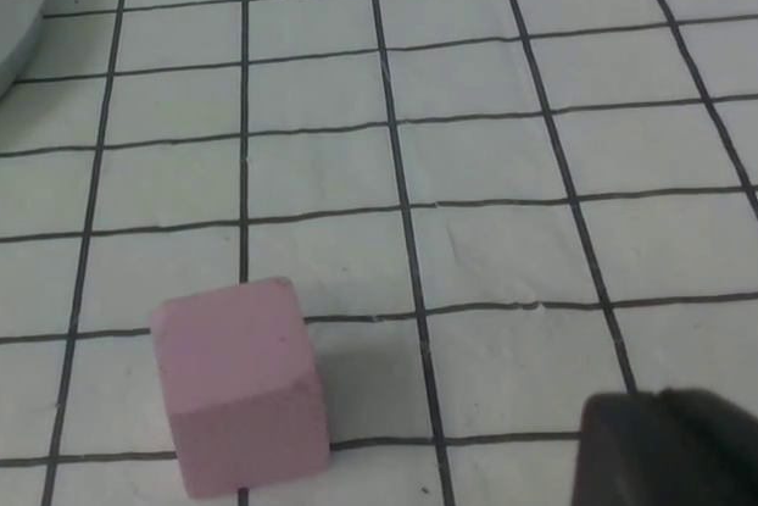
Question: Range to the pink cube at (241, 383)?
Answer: The depth of the pink cube at (241, 383) is 24.3 centimetres.

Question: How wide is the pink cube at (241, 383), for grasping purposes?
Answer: The real width of the pink cube at (241, 383) is roughly 3.5 centimetres.

